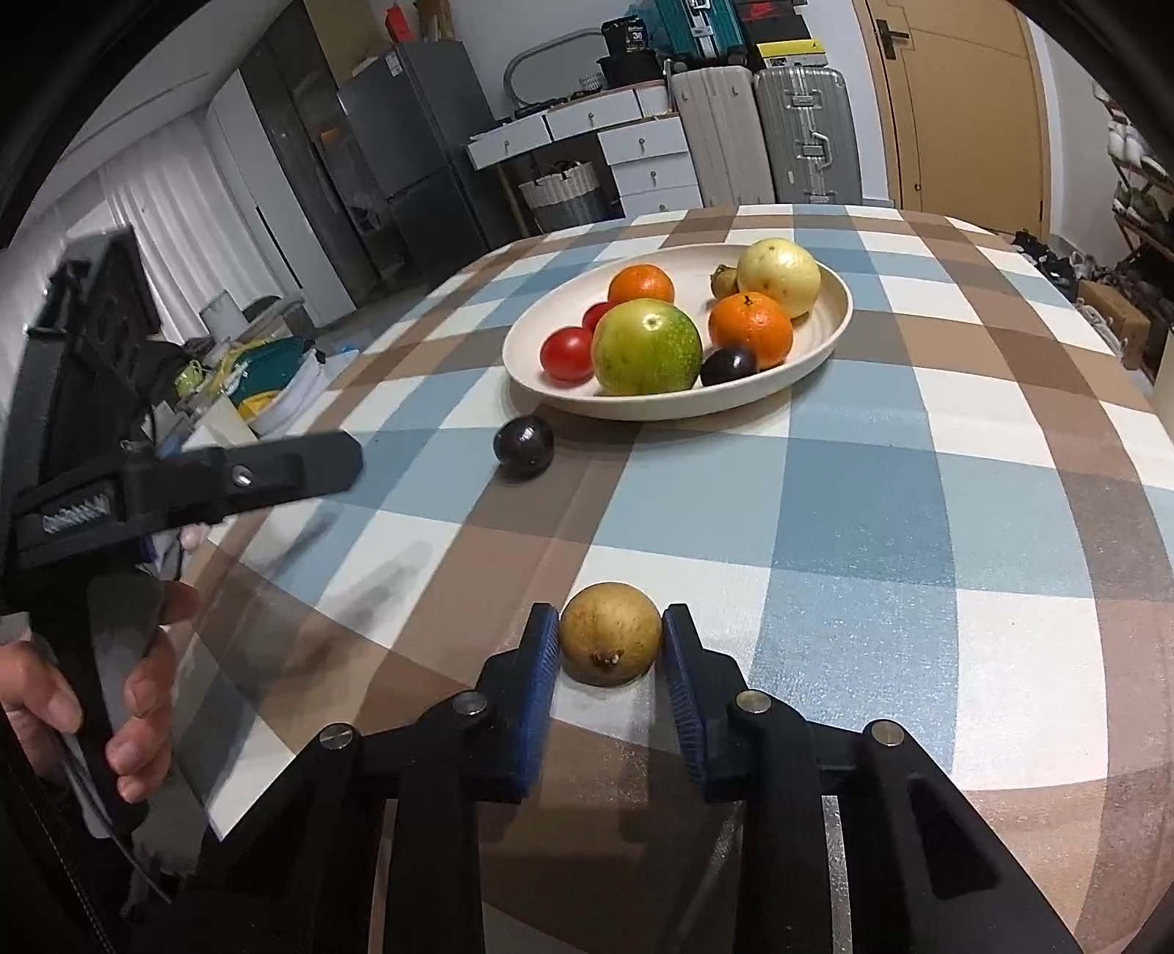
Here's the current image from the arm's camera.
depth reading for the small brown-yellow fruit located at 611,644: 11.9 centimetres
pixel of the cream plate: 836,293
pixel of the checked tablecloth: 918,514
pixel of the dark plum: 523,447
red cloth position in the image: no red cloth in view
